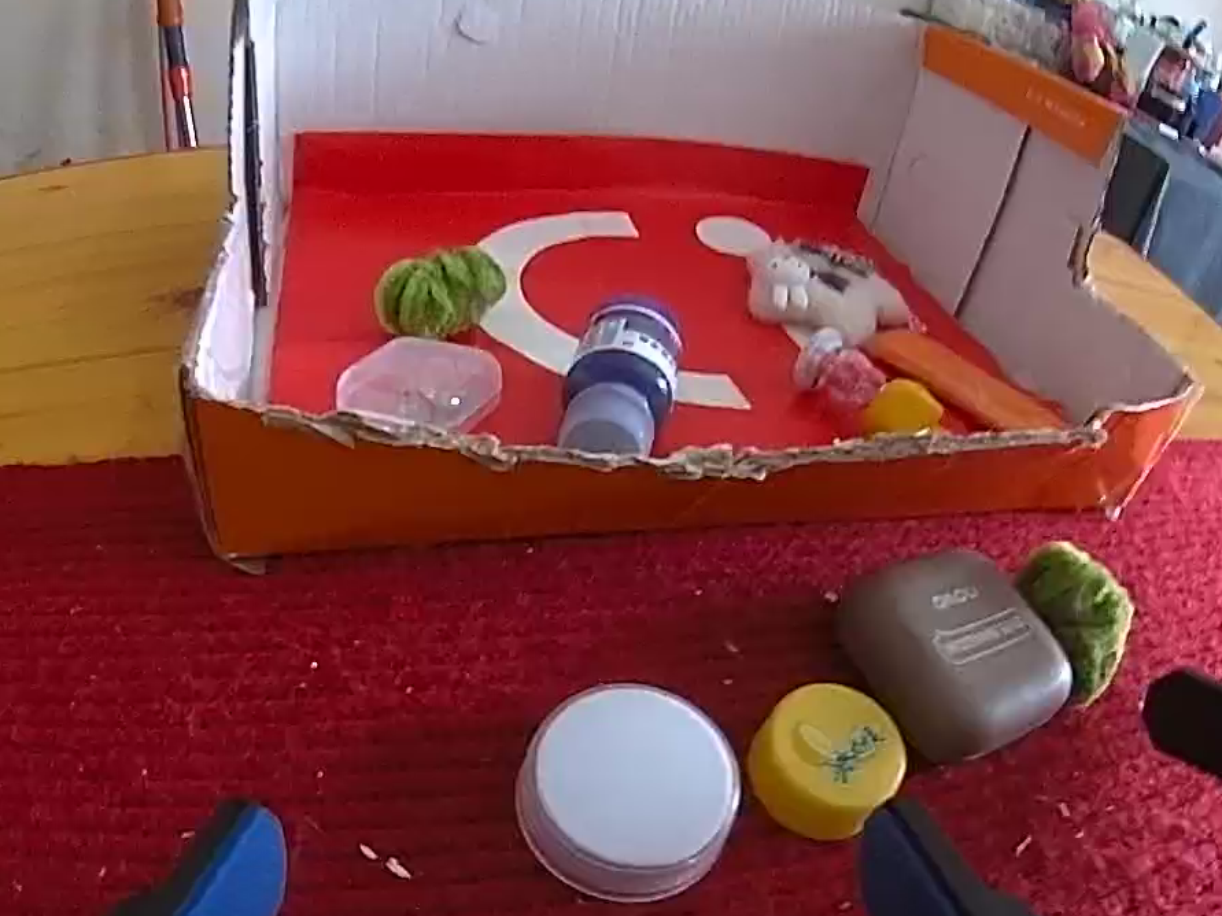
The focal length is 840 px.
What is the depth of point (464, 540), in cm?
18.6
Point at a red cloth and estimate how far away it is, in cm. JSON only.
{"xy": [21, 675], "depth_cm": 14.7}
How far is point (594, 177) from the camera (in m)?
0.32
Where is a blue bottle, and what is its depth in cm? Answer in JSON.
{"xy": [620, 373], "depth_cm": 19.2}
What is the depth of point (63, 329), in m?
0.24
